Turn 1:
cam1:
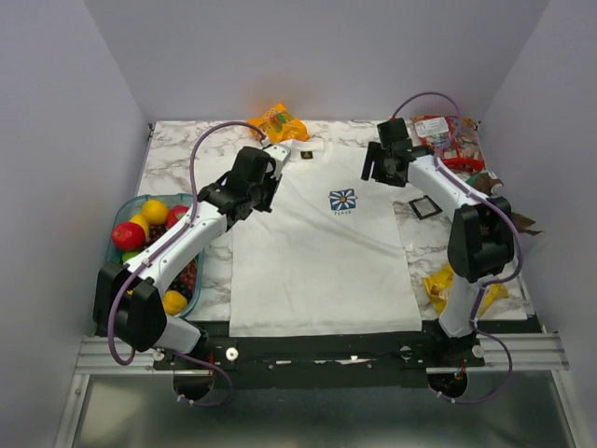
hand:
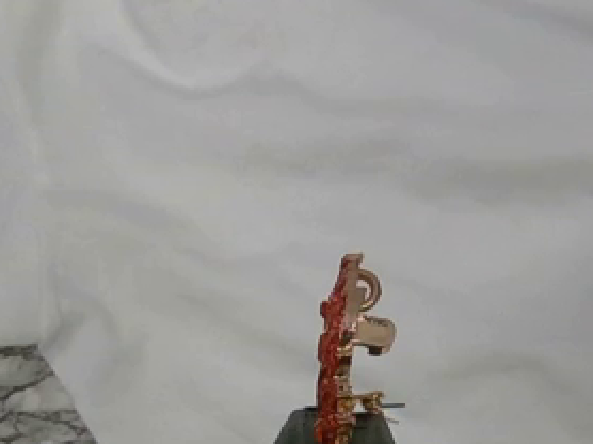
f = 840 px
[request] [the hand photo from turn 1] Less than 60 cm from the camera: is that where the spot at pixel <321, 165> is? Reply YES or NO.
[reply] YES
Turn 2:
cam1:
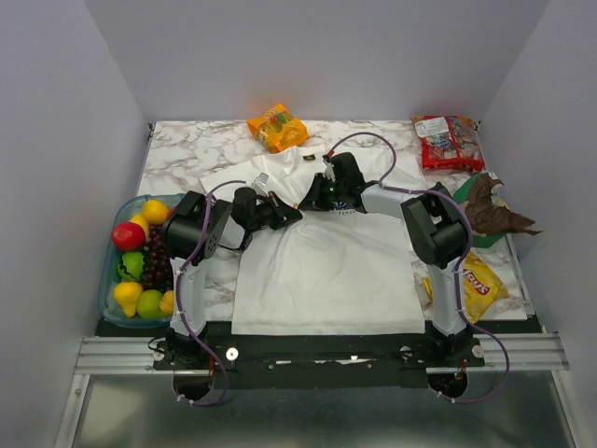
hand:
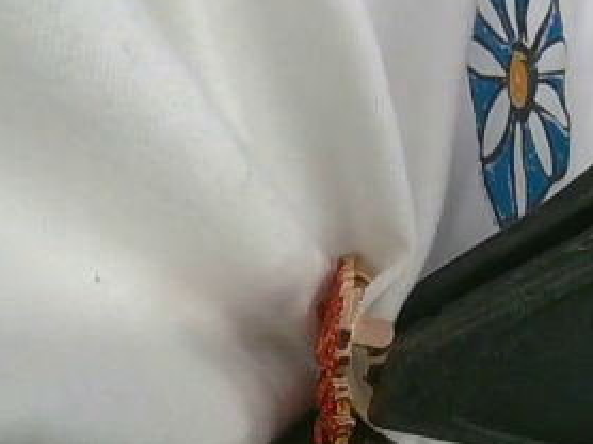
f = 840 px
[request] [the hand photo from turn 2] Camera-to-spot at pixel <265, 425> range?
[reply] I'd say 12.2 cm.
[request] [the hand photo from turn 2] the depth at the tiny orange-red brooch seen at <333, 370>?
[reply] Looks like 11.9 cm.
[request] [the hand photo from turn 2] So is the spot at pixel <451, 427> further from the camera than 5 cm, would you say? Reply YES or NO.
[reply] YES
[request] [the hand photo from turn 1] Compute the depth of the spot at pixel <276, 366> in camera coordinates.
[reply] 31.0 cm from the camera.
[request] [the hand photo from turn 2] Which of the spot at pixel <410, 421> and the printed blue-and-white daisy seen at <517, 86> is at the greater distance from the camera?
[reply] The more distant is the printed blue-and-white daisy seen at <517, 86>.
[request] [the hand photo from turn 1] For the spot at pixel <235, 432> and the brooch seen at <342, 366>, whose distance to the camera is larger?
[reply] The spot at pixel <235, 432>, I'd say.
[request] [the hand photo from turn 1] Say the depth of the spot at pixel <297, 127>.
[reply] Looks like 31.5 cm.
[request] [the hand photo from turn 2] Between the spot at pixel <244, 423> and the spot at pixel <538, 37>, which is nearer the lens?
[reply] Should be the spot at pixel <244, 423>.
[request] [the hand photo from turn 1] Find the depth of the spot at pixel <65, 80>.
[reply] Maybe 33.3 cm.
